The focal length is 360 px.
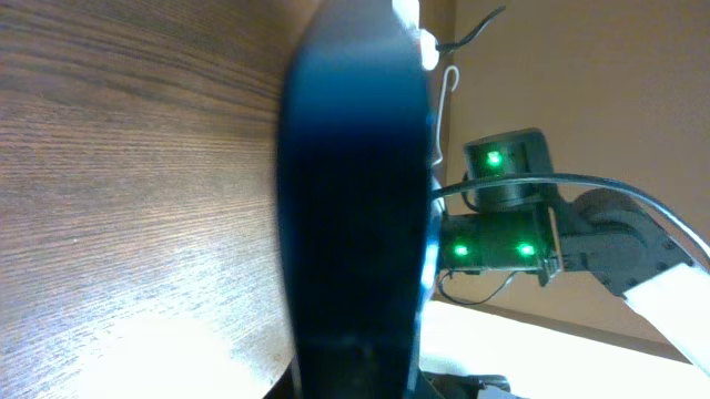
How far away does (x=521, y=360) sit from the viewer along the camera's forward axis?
2.865 ft

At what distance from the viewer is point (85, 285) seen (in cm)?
17.9

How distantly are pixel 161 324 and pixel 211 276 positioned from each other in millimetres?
43

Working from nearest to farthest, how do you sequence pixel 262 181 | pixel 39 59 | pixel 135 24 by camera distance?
pixel 39 59, pixel 135 24, pixel 262 181

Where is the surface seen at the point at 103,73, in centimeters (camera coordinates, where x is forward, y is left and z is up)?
(17.9, 12.7, 6.3)

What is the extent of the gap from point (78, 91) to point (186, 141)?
0.207ft

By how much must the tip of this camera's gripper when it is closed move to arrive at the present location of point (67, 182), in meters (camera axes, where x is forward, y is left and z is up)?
(0.073, 0.135, 0.042)

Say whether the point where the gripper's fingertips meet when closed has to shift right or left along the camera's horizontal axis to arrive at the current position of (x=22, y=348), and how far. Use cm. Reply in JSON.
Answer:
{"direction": "left", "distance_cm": 14.6}

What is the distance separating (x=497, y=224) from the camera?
0.32 meters

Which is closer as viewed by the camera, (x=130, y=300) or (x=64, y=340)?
(x=64, y=340)

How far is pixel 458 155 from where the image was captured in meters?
0.90

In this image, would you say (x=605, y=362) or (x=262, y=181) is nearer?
(x=262, y=181)

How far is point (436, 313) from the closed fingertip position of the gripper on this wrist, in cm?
91.7

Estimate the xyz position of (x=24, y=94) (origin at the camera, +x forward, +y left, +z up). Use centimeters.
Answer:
(15.2, 14.1, 4.5)

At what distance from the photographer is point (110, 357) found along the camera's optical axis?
0.630 feet

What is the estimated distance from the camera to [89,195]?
0.18 m

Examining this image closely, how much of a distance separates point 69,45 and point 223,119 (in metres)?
0.10

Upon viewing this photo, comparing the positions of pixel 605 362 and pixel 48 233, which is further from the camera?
pixel 605 362

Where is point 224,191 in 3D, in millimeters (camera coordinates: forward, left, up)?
(256, 94, 6)

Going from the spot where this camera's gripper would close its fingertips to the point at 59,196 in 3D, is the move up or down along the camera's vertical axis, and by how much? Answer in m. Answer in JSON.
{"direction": "up", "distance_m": 0.035}

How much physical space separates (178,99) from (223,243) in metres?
0.10

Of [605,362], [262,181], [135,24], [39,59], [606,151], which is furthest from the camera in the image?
[605,362]

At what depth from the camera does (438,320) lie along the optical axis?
0.95 m

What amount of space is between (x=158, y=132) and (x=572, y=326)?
0.92 meters

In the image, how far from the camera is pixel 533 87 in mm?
812

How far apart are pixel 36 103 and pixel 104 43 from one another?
4.5 cm

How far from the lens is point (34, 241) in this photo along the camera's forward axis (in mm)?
159
